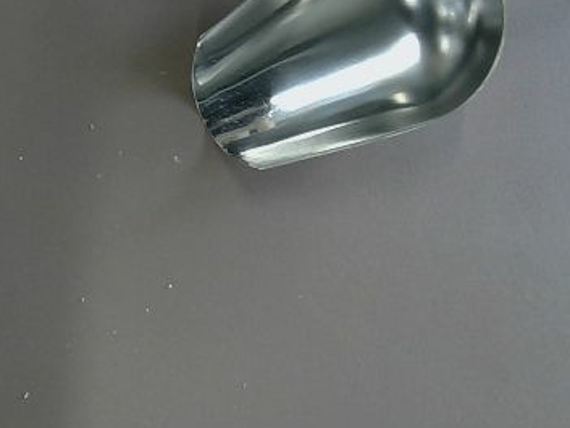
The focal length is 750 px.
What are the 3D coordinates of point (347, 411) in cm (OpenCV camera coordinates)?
(3.1, 9.8, 38.4)

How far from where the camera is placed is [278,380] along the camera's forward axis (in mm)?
378

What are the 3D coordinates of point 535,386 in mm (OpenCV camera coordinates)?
(127, 88, 397)

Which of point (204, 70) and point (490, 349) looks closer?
point (204, 70)

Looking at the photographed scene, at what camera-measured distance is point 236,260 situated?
0.373m

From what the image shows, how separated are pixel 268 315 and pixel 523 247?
13.6 cm

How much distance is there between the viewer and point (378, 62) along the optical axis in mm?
352

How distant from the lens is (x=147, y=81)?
1.194ft

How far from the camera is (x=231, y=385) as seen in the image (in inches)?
14.76

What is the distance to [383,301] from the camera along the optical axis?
0.384 metres

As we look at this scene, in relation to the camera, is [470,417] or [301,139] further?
[470,417]

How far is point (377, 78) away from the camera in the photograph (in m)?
0.354

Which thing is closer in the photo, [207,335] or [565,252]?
[207,335]

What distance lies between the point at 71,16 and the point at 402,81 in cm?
16.4

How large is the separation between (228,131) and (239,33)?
48 mm

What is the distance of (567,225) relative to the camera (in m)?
0.396

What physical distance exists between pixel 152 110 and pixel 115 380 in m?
0.134

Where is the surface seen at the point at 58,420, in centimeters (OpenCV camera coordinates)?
(-11.0, 10.1, 36.4)

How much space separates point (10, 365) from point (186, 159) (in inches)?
5.19

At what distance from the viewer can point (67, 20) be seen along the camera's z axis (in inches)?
14.07

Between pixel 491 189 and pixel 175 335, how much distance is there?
0.177 m
